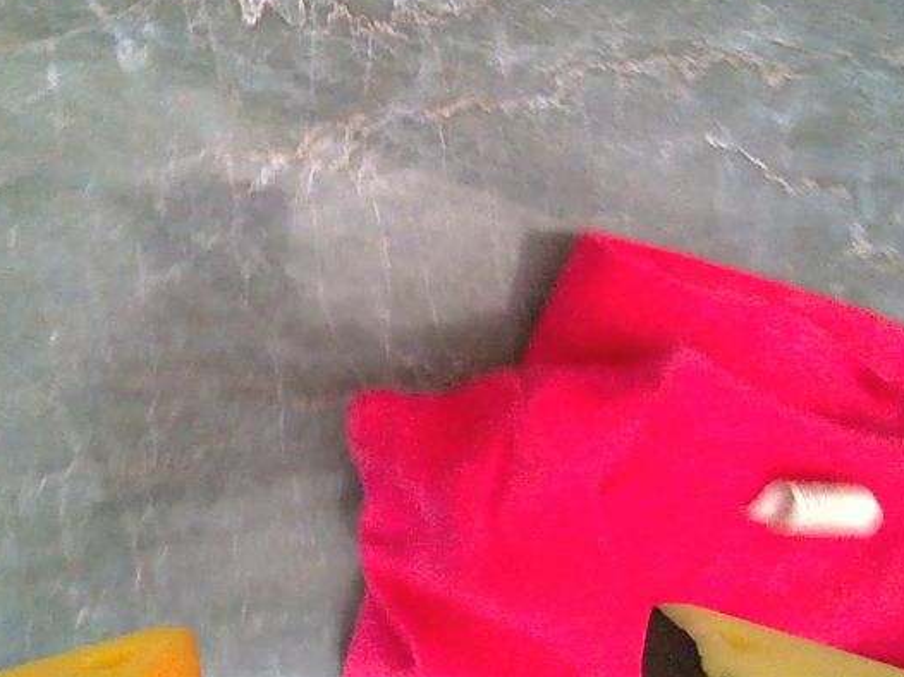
How far is the curled pale tag displaced sideways from the gripper fingers? 9 centimeters right
Compute the distance along the gripper's forward axis from the finger tips to the curled pale tag. Around 7 centimeters
